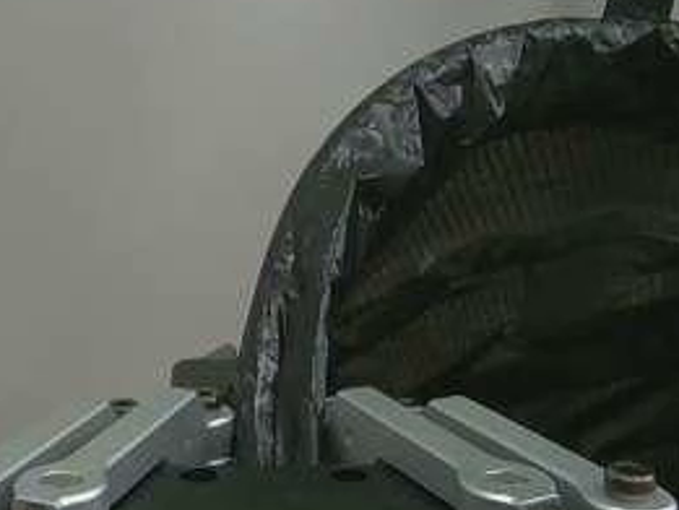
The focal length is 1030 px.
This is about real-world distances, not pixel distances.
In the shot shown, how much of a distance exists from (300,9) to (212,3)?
8.5 centimetres

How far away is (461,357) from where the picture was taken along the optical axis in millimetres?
285

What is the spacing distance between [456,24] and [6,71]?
1.402 ft

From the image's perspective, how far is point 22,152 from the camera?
0.896 metres

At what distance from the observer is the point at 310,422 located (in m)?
0.194

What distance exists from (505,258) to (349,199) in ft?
0.243

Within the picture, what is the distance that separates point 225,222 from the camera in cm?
97.7

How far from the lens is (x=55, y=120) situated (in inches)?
35.34

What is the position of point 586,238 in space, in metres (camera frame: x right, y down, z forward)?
(0.065, -0.005, 0.285)

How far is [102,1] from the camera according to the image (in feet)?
2.892

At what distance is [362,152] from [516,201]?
6.5 centimetres

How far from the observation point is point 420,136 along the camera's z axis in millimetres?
243

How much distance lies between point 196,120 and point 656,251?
27.54 inches

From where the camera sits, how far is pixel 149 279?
3.178 feet

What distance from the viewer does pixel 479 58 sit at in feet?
0.829

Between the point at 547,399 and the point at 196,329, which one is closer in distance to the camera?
the point at 547,399

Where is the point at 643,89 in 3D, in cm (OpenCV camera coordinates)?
(7.8, -4.3, 27.3)

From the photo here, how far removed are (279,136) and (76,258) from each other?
224mm

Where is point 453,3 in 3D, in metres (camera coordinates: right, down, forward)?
(0.109, -0.243, 0.992)

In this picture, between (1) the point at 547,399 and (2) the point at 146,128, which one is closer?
(1) the point at 547,399
